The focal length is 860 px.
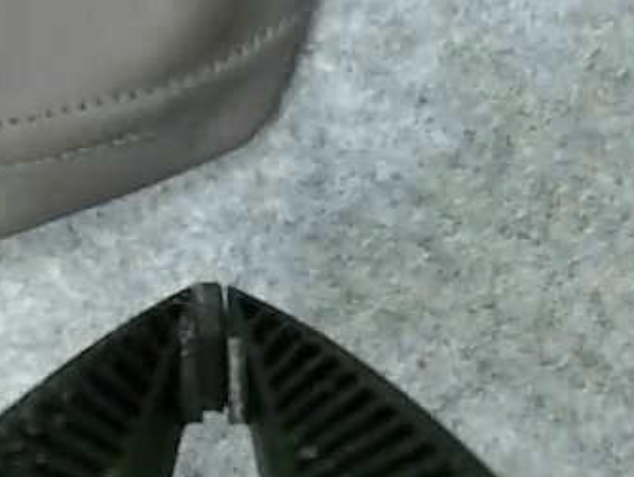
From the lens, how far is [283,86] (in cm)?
13.6

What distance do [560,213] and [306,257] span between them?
4.3 centimetres

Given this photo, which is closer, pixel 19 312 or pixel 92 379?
pixel 92 379

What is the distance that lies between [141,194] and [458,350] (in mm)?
61

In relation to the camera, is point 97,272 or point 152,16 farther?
point 97,272

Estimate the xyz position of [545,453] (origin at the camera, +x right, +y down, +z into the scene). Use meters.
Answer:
(0.041, 0.038, 0.163)

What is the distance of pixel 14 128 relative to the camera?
0.390ft

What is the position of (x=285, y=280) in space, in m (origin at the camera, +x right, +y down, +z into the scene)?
(-0.005, 0.007, 0.146)

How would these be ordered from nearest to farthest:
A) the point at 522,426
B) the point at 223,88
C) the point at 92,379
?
the point at 92,379 → the point at 223,88 → the point at 522,426

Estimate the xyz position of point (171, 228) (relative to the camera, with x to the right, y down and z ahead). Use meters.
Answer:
(-0.024, -0.001, 0.140)

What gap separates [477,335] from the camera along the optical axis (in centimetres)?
15.4

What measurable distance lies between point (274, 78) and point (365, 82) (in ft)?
0.049

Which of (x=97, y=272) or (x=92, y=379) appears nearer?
(x=92, y=379)

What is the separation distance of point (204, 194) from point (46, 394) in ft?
0.155

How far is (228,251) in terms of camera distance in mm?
143

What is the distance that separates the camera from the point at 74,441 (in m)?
0.095

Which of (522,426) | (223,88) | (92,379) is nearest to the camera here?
(92,379)

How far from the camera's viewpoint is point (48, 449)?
0.307 ft

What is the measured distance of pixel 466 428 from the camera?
15.9cm

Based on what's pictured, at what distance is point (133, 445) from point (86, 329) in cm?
5.1

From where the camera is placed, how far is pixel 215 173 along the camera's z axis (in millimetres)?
139

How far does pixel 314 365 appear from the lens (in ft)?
0.362

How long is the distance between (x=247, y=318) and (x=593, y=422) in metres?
0.074
